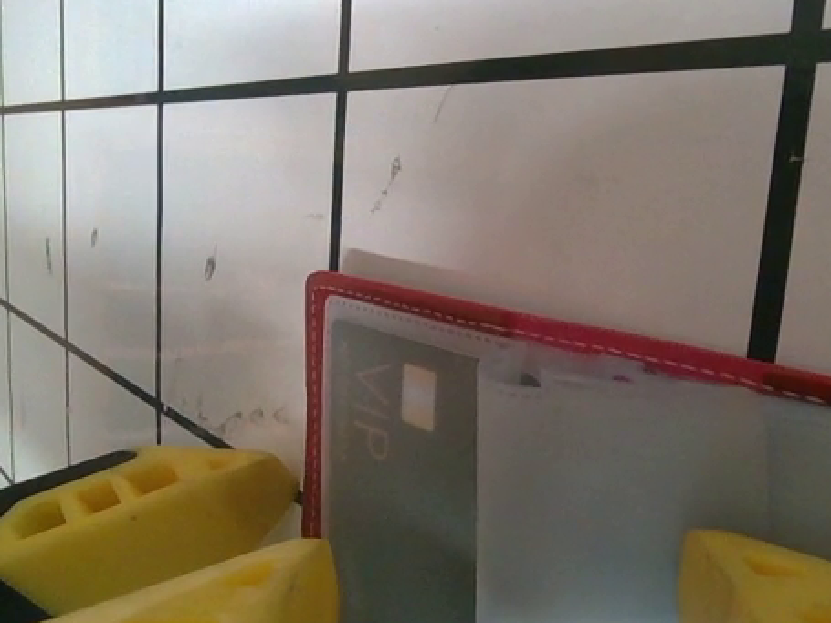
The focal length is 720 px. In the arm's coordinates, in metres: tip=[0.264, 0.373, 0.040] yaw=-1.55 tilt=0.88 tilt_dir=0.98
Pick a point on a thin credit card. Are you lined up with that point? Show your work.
Thin credit card: pixel (402, 437)
Going straight down, the gripper lands at: (570, 547)
Offset right in the picture ~ -0.042 m
Offset up in the picture ~ 0.010 m
Picture right, in the arm's axes = (cos(yaw), sin(yaw)) = (cos(-1.55), sin(-1.55)) = (0.021, -1.000)
Picture up, in the arm's axes = (-sin(yaw), cos(yaw)) = (1.000, 0.021)
Move = offset right * picture right + offset up * picture up = -0.042 * (0.021, -1.000) + 0.010 * (1.000, 0.021) = (0.009, 0.042) m
Target = tip + move = (0.264, 0.373) + (0.009, 0.042) = (0.273, 0.415) m
Length of the move = sqrt(0.009**2 + 0.042**2) = 0.043 m
Lined up (within 0.02 m)? 0.043 >= 0.02, so no
